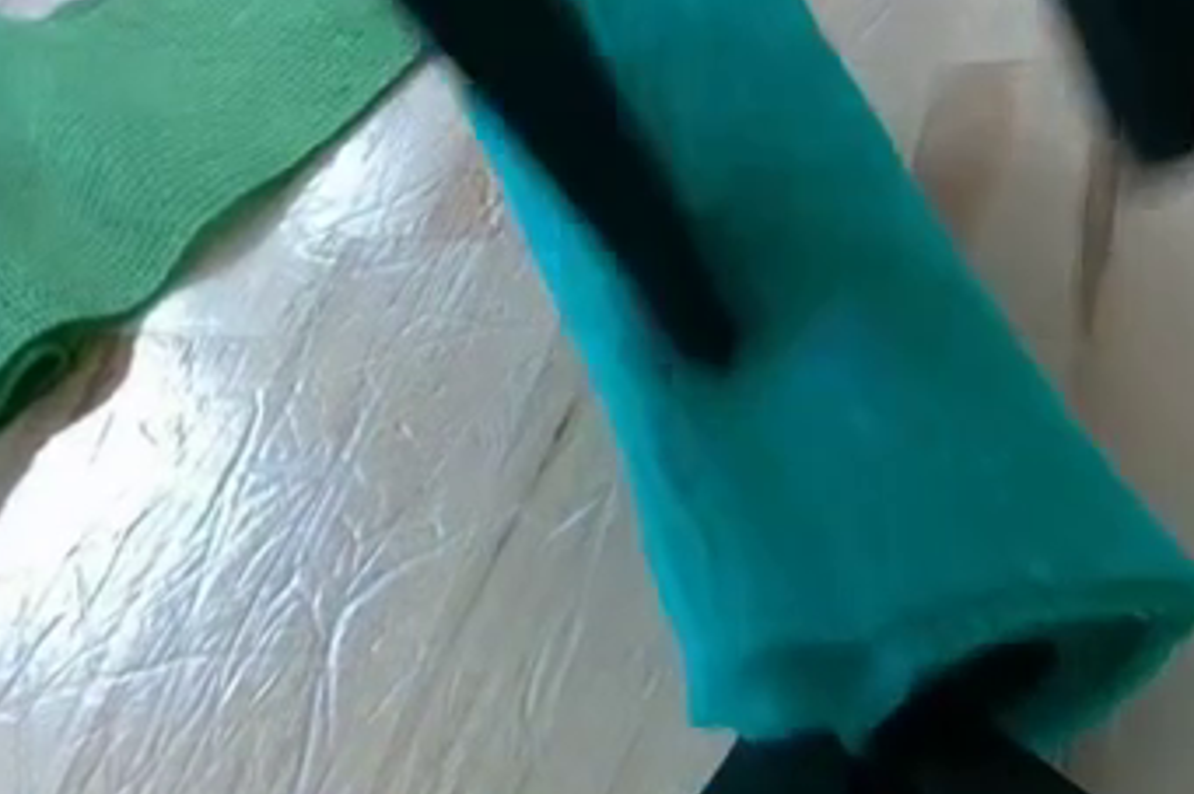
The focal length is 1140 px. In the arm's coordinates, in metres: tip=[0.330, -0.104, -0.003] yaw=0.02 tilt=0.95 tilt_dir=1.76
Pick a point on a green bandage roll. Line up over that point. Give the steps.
Green bandage roll: at (856, 487)
Spot straight below the gripper: (840, 724)
Offset right in the picture ≈ 0.006 m
Offset up in the picture ≈ 0.010 m
Picture right, in the arm's axes = (cos(yaw), sin(yaw)) = (cos(0.02), sin(0.02)) = (1.000, 0.020)
Picture up, in the arm's axes = (-sin(yaw), cos(yaw)) = (-0.020, 1.000)
Move = offset right × picture right + offset up × picture up = 0.006 × (1.000, 0.020) + 0.010 × (-0.020, 1.000) = (0.006, 0.010) m
Target = tip + move = (0.330, -0.104) + (0.006, 0.010) = (0.336, -0.094) m
Distance to move = √(0.006² + 0.010²) = 0.012 m
Lined up before the move (within 0.02 m)? 0.012 < 0.02, so yes
